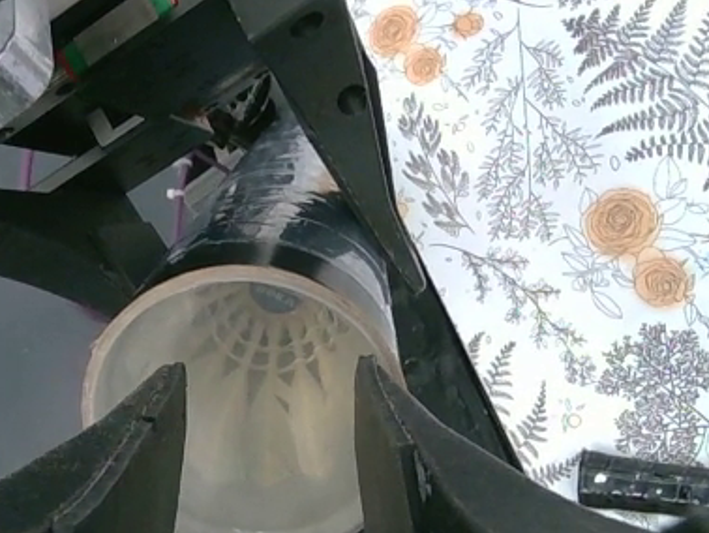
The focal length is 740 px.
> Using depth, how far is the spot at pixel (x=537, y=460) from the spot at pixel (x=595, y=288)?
10.4 centimetres
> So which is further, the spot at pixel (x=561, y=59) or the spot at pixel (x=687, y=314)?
the spot at pixel (x=561, y=59)
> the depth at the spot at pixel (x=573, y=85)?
47.0 centimetres
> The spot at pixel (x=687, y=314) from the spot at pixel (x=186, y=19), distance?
34.2 centimetres
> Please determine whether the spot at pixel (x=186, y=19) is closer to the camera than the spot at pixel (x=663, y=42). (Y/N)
Y
